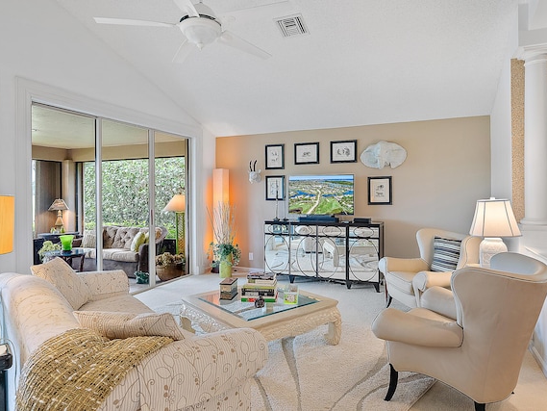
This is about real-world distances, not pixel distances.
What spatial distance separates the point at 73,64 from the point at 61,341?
138 inches

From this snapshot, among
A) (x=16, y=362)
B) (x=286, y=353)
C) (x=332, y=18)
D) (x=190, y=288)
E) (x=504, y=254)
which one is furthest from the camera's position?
(x=190, y=288)

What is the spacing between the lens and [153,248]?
16.4 ft

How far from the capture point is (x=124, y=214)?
4621 mm

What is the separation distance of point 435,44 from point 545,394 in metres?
3.04

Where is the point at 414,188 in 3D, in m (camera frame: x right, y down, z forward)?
(1.93, -0.24, 4.97)

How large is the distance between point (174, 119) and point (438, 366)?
4495 millimetres

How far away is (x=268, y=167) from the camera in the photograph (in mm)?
5840

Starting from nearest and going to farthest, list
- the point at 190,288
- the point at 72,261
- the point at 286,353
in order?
the point at 286,353 < the point at 72,261 < the point at 190,288

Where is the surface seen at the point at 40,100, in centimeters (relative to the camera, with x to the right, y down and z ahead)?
(-227, -102, 353)

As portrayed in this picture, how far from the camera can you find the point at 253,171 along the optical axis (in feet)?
19.3

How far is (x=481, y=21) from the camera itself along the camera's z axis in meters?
3.23

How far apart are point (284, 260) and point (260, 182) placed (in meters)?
1.39

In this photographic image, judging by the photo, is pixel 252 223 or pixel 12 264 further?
pixel 252 223

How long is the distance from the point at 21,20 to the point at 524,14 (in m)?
4.39

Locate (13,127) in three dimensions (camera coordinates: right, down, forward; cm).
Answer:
(-234, -70, 327)

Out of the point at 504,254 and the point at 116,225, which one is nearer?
the point at 504,254

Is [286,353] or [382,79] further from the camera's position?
[382,79]

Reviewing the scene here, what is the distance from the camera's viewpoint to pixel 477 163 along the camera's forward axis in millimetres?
4678

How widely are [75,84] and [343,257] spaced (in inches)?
147

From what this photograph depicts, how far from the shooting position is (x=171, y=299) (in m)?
4.38

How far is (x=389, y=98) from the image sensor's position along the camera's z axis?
457cm

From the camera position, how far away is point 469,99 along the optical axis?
4388 millimetres
